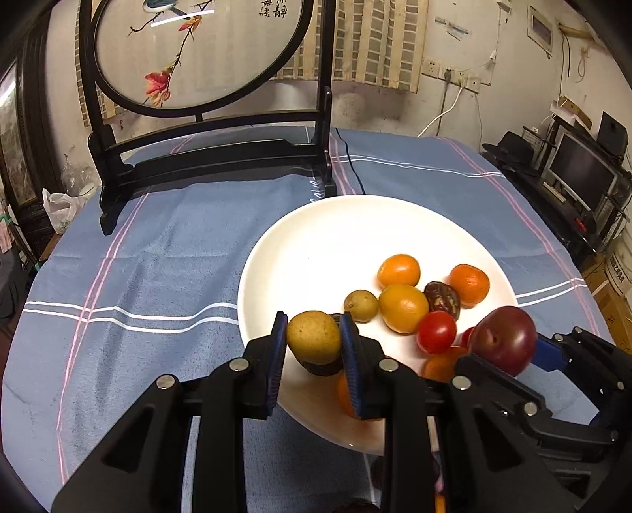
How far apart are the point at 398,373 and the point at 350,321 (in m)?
0.041

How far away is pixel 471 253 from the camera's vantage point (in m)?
0.225

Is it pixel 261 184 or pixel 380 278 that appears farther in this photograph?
pixel 261 184

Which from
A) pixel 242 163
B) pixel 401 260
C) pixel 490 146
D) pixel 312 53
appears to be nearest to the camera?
pixel 401 260

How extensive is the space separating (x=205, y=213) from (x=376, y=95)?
0.916 metres

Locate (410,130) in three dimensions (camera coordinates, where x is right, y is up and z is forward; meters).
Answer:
(0.446, 0.587, 0.927)

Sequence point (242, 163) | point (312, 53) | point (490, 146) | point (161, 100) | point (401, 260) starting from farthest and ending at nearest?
point (490, 146), point (312, 53), point (242, 163), point (161, 100), point (401, 260)

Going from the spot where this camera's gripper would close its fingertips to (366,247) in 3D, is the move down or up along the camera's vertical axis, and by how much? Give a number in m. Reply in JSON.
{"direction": "up", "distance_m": 0.047}

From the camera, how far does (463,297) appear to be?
0.186m

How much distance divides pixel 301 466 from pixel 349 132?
22.62 inches

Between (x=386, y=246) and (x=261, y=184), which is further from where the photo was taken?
(x=261, y=184)

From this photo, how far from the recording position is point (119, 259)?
225 mm

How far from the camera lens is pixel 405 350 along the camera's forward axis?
0.173 metres

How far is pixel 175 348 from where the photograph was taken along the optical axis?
0.165 metres

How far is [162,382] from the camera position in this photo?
2.47 inches

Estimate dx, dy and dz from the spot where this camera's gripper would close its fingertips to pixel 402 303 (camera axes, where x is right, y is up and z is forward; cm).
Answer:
(6.6, 0.3, 3.7)

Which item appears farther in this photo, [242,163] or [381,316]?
[242,163]

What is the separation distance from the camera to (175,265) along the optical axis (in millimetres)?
228

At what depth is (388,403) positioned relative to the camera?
0.063m

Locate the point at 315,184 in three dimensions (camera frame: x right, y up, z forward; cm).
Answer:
(0.5, 10.8, 33.9)

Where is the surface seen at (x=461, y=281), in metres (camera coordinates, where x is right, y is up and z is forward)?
(0.133, -0.020, 0.186)

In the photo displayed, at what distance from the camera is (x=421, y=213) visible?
0.839 feet

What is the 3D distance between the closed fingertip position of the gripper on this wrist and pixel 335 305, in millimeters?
73

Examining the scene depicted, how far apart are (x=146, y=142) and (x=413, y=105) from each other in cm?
102.9

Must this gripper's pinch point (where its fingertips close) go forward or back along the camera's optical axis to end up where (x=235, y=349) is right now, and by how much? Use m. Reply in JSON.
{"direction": "forward", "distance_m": 0.037}

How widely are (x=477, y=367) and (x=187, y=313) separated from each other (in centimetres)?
21.7

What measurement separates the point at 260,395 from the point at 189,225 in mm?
256
